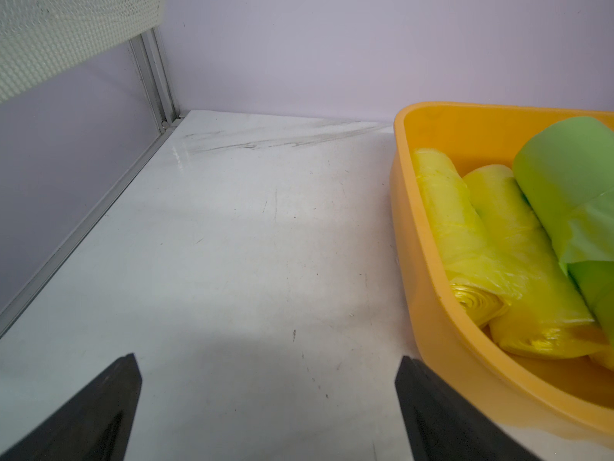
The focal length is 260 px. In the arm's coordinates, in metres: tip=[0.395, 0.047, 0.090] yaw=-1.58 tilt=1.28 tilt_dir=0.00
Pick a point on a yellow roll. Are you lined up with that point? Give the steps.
Yellow roll: at (548, 327)
Spot straight below the gripper: (282, 423)
Offset right in the image: about 0.138 m
Offset up in the image: about 0.028 m
Image right, in the arm's axes = (cos(yaw), sin(yaw)) = (cos(-1.58), sin(-1.58)) = (-0.009, -1.000)
Image up, in the arm's axes = (-sin(yaw), cos(yaw)) = (1.000, -0.009)
Move = offset right * image right + offset up * image up = 0.138 * (-0.009, -1.000) + 0.028 * (1.000, -0.009) = (0.027, -0.138) m
Target = tip + move = (0.395, 0.047) + (0.027, -0.138) = (0.422, -0.091) m
Length of the move = sqrt(0.027^2 + (-0.138)^2) = 0.141 m
Lined up (within 0.02 m)? 0.141 >= 0.02, so no
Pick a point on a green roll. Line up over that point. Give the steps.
Green roll: at (584, 176)
Spot straight below the gripper: (282, 423)
Offset right in the image: about 0.171 m
Offset up in the image: about 0.087 m
Image right, in the arm's axes = (cos(yaw), sin(yaw)) = (cos(-1.58), sin(-1.58)) = (-0.009, -1.000)
Image up, in the arm's axes = (-sin(yaw), cos(yaw)) = (1.000, -0.009)
Move = offset right * image right + offset up * image up = 0.171 * (-0.009, -1.000) + 0.087 * (1.000, -0.009) = (0.085, -0.172) m
Target = tip + move = (0.395, 0.047) + (0.085, -0.172) = (0.480, -0.125) m
Length of the move = sqrt(0.085^2 + (-0.172)^2) = 0.192 m
Lined up before moving (within 0.02 m)? 0.192 >= 0.02, so no
